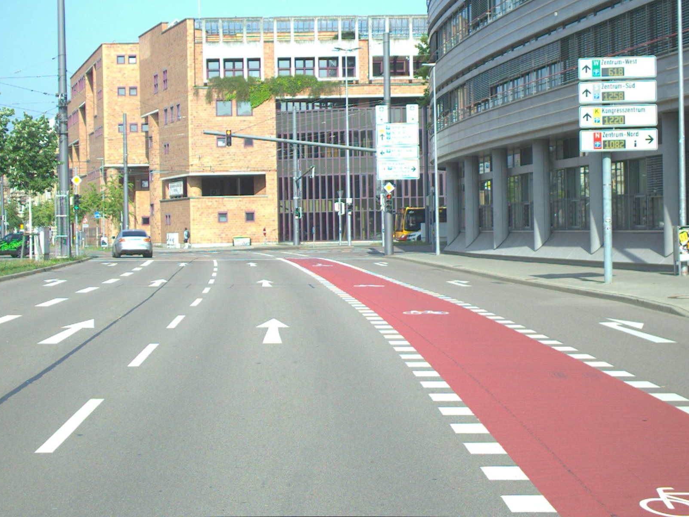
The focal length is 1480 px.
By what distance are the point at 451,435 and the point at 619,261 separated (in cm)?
3539

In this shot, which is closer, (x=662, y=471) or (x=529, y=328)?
(x=662, y=471)

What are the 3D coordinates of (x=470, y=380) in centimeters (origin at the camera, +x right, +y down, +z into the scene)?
(121, 116, 1421)

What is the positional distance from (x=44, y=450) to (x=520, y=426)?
3576 mm

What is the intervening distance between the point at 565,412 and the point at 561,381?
7.33ft

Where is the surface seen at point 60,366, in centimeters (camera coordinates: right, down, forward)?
(-295, 112, 1526)

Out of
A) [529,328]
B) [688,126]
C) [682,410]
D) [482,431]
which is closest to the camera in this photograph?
[482,431]

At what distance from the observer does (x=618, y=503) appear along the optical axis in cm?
813

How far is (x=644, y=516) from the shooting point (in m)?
7.80

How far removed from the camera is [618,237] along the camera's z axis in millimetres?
46387

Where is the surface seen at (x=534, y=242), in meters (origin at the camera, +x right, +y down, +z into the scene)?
(7.01, -0.58, 54.72)

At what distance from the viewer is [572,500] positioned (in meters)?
8.14

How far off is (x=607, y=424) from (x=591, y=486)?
102 inches

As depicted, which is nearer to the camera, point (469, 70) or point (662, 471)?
point (662, 471)

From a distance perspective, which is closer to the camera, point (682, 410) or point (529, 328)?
point (682, 410)

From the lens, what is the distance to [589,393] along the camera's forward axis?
44.3 ft

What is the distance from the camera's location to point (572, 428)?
11.0 metres

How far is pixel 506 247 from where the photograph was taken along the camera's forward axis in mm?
58307

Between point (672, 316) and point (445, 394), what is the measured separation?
11.4 metres

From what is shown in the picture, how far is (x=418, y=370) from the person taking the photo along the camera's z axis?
1518 centimetres

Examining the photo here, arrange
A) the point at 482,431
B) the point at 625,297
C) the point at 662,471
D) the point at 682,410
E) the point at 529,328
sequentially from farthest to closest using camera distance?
1. the point at 625,297
2. the point at 529,328
3. the point at 682,410
4. the point at 482,431
5. the point at 662,471

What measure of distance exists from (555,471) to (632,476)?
19.4 inches

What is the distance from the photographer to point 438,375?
48.4ft
